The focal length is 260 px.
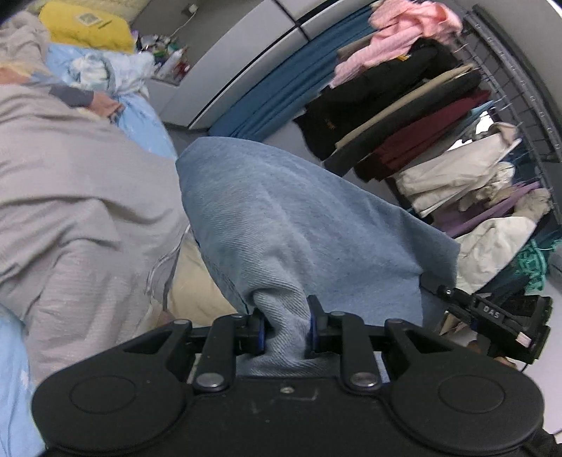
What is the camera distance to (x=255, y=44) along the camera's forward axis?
1.272 meters

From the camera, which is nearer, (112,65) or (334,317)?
(334,317)

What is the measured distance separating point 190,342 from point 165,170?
0.559m

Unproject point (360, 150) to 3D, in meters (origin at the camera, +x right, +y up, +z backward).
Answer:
(0.278, 0.345, -0.929)

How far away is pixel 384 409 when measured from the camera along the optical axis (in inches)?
1.86

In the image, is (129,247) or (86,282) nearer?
(86,282)

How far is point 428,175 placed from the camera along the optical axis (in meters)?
0.898

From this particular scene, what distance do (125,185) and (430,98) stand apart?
0.980 metres

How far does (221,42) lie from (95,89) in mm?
889

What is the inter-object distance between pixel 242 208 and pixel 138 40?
165.4cm

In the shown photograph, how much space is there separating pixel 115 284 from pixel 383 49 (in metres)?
1.257

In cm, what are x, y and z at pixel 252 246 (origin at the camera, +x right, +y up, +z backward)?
(-1.6, -0.2, -11.9)

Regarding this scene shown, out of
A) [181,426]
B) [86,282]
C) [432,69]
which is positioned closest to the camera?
[181,426]

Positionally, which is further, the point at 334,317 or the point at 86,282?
the point at 86,282

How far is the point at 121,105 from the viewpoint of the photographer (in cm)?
63.3

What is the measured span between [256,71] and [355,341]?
1.904 meters

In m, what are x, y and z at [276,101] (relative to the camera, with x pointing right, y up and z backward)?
(-0.080, 1.010, -1.696)

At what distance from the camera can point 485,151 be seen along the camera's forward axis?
0.823 metres

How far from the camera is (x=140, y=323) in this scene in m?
0.322

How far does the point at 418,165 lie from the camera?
930mm

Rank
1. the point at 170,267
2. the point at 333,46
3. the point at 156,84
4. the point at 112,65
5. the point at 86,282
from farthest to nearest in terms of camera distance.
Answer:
the point at 333,46 → the point at 156,84 → the point at 112,65 → the point at 170,267 → the point at 86,282

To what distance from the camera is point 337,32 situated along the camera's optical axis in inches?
53.63

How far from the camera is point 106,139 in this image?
1.374 feet
